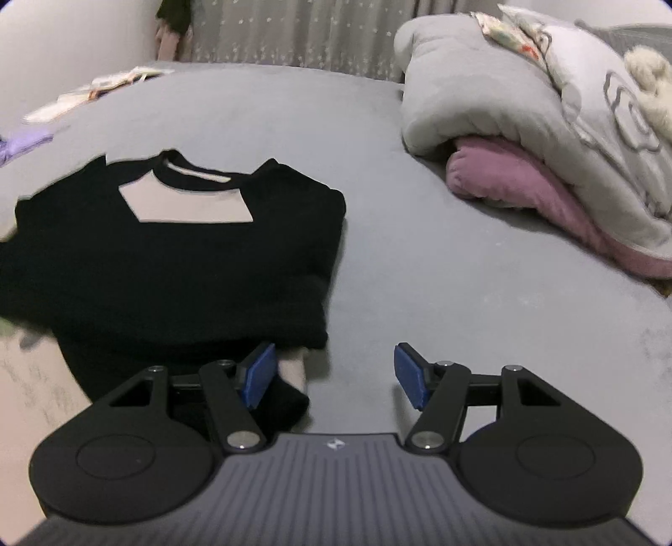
Prompt: Where in the image do you see a grey bed, and how far from the camera (in cm)?
Response: (441, 294), 23.7 cm

Prompt: Point to the sweater, then give the depth in cm.
Response: (176, 269), 19.9 cm

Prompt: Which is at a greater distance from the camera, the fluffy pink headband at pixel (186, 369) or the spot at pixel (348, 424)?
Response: not found

Prompt: How far are the spot at pixel (234, 25) and the grey curtain at pixel (303, 30) from each other?
Response: 55.6 cm

Prompt: Which is nearer to the camera, would you say: the spot at pixel (312, 410) or the spot at pixel (323, 236)?
Response: the spot at pixel (312, 410)

